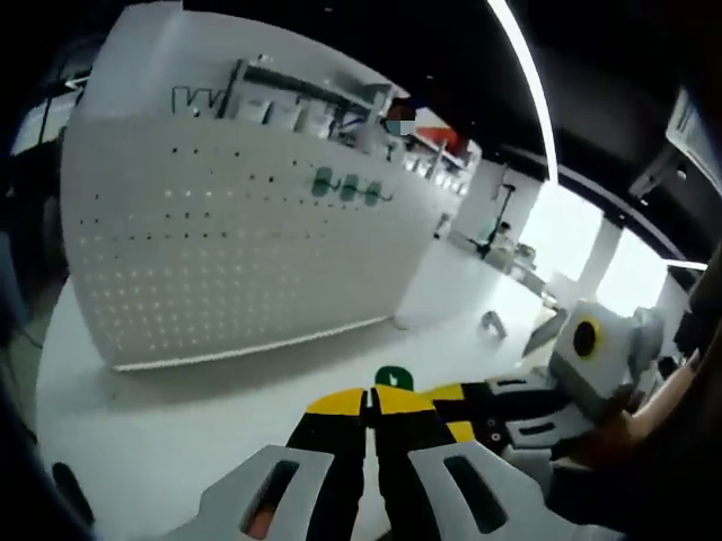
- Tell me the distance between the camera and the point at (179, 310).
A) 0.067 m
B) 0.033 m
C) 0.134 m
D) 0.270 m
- D
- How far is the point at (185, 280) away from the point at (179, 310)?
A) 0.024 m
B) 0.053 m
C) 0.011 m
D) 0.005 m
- B
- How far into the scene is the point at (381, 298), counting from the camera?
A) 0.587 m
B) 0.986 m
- A
